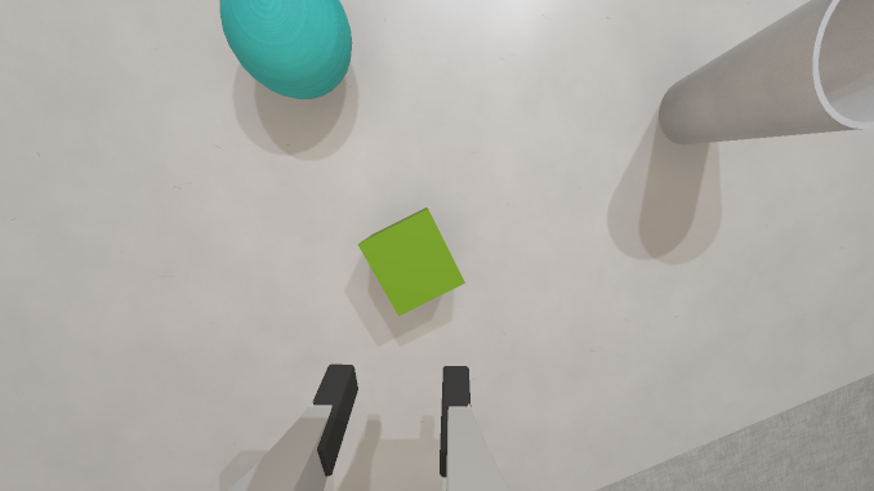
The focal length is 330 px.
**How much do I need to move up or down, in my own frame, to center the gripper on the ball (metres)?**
0.123 m up

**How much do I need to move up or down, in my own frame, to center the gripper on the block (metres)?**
0.005 m up

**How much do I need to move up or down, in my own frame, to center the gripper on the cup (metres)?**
0.106 m up

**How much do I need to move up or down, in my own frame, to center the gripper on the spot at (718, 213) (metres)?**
0.004 m up

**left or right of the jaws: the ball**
left

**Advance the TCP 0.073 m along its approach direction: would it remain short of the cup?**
yes

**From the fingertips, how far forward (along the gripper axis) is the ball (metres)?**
0.112 m

